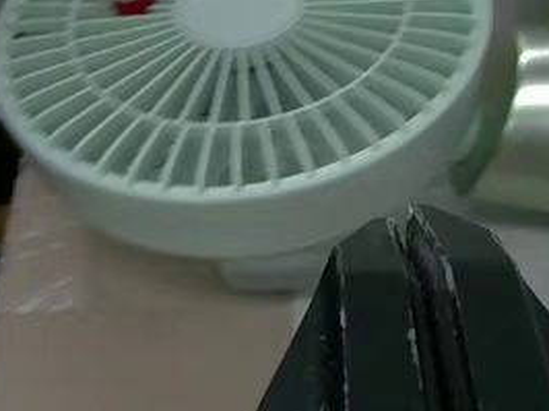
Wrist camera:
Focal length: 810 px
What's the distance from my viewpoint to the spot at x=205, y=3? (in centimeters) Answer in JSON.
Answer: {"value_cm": 23.2}
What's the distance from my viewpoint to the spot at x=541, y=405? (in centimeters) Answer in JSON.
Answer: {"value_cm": 6.1}
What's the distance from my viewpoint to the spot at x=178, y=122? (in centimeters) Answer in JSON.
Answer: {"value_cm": 20.1}
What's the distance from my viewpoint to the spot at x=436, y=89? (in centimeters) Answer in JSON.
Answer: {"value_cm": 20.0}
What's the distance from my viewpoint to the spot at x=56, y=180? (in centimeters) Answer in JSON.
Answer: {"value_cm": 20.3}
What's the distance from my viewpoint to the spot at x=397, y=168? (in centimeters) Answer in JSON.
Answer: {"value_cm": 19.4}
